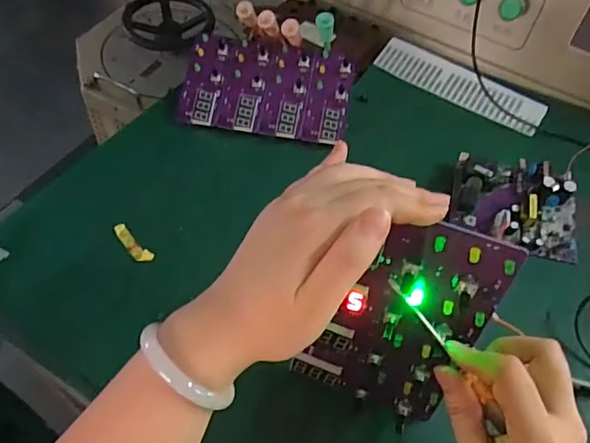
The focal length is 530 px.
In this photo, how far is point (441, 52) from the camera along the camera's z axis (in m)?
0.665

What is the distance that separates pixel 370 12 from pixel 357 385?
48.5 centimetres

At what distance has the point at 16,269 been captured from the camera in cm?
48.2

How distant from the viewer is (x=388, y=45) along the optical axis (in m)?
0.673

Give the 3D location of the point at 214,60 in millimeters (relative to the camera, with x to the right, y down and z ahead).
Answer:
(-92, -184, 602)

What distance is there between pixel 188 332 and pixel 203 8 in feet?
2.665

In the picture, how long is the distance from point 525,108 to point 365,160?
20.1 centimetres

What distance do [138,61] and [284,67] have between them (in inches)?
18.12

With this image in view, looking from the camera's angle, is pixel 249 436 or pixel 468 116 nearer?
pixel 249 436

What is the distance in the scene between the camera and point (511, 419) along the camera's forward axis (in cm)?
29.5

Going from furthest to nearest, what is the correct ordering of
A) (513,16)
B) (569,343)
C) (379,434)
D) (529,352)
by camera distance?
(513,16)
(569,343)
(379,434)
(529,352)

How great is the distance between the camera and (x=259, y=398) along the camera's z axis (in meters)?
0.451

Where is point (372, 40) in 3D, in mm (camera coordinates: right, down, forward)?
(100, -233, 681)

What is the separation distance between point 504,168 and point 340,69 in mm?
208

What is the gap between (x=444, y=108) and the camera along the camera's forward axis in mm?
627

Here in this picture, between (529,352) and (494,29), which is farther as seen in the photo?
(494,29)

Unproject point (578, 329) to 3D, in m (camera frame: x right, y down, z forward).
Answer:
(0.245, 0.093, 0.458)

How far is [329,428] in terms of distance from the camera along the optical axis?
0.434 meters

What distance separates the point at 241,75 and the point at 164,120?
3.95 inches

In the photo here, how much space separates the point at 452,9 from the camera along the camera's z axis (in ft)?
2.057

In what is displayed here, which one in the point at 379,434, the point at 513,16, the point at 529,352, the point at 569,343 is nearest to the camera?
the point at 529,352

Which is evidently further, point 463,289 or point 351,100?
point 351,100

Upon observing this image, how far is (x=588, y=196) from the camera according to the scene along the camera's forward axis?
0.664 metres
